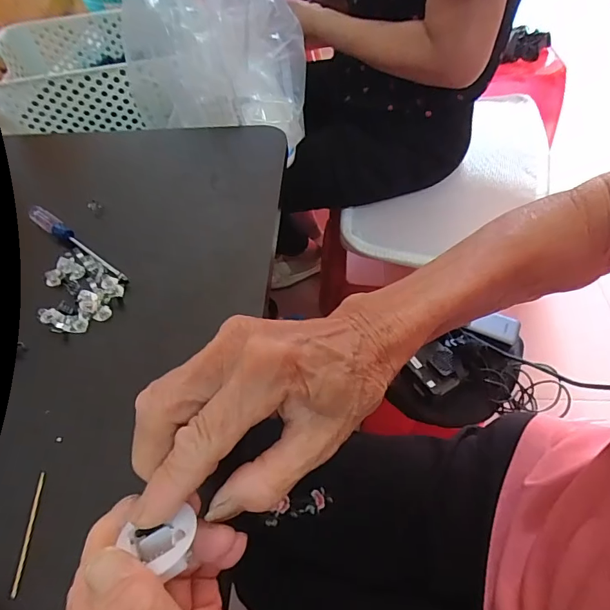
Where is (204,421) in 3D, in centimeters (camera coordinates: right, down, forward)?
(-4.0, 4.7, 17.3)

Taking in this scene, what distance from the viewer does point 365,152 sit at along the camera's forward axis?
833 millimetres

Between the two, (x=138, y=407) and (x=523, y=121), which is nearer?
(x=138, y=407)

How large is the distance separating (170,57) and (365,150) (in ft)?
1.352

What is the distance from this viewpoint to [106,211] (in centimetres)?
64.3

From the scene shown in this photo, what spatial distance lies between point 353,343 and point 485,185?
75.9cm

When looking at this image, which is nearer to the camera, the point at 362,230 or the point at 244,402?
the point at 244,402

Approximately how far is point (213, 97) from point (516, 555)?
1.594 feet

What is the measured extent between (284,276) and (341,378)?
111.9cm

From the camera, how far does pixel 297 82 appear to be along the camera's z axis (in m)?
0.586

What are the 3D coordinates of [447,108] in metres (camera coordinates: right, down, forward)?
(0.241, -0.332, 0.725)

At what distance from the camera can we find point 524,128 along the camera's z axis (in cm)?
106.9

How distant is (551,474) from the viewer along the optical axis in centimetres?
32.5

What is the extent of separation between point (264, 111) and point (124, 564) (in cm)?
55.1

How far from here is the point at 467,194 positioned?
2.750 ft

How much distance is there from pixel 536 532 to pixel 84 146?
0.580 m

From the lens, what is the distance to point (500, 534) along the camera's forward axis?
0.319 m

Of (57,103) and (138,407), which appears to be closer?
(138,407)

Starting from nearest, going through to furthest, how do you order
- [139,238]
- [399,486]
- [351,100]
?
[399,486] → [139,238] → [351,100]

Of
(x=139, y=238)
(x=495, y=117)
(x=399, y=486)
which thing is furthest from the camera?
(x=495, y=117)

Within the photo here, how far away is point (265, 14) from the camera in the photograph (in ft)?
1.703

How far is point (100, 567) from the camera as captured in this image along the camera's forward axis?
6.05 inches

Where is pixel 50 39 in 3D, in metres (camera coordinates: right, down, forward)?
(-0.412, -0.429, 0.694)
